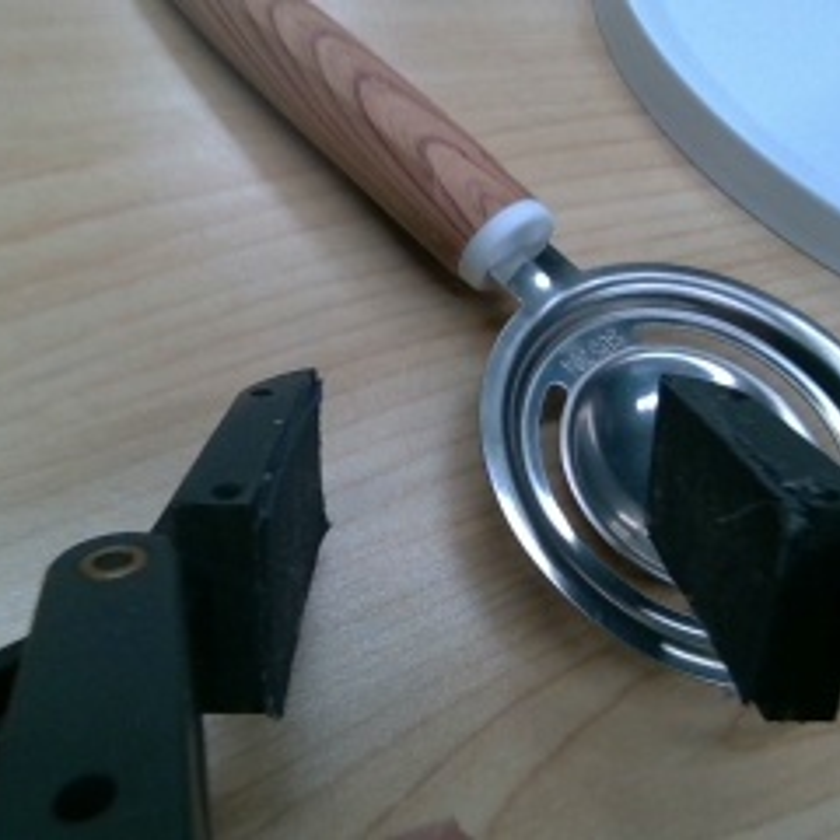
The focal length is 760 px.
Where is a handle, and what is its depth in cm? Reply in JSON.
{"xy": [355, 106], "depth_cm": 13.7}
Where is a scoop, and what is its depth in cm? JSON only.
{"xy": [617, 323], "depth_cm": 12.9}
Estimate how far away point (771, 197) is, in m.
0.163
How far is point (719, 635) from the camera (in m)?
0.080
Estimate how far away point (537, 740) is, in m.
0.103
